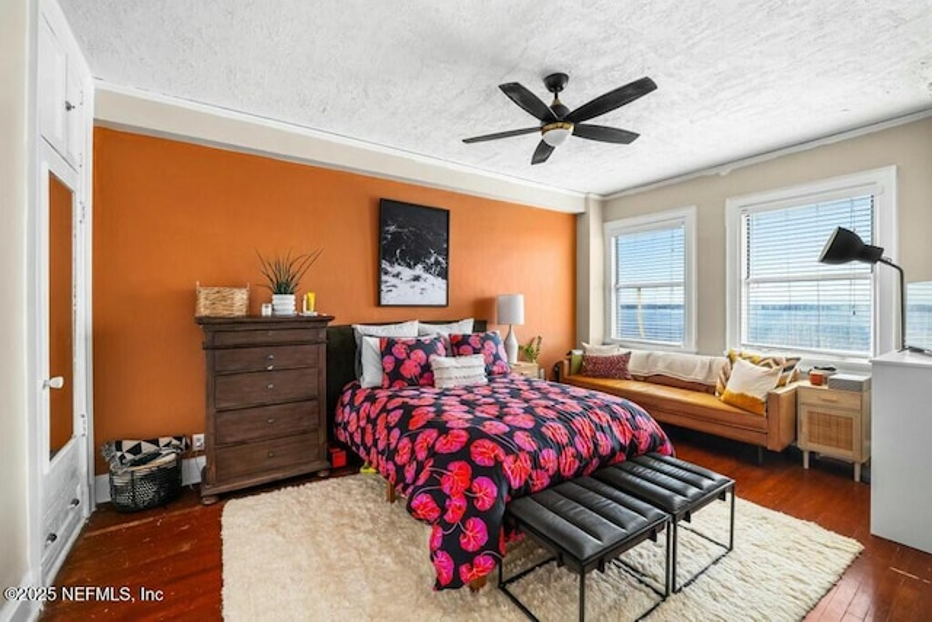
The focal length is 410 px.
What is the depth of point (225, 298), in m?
2.86
